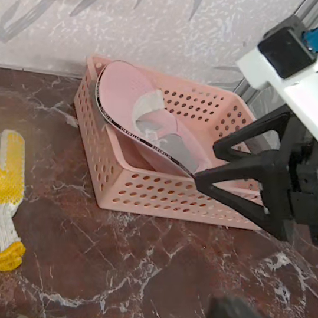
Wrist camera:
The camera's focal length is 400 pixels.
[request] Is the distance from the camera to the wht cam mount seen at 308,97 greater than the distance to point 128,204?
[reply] No.
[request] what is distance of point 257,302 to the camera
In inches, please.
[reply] 22.1 inches.
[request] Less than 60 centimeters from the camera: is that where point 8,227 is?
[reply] Yes.
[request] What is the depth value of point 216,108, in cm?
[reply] 73.9 centimeters.
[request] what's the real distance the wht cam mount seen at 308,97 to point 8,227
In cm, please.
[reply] 28.5 centimeters.
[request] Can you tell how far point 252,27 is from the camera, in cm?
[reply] 84.7 centimeters.
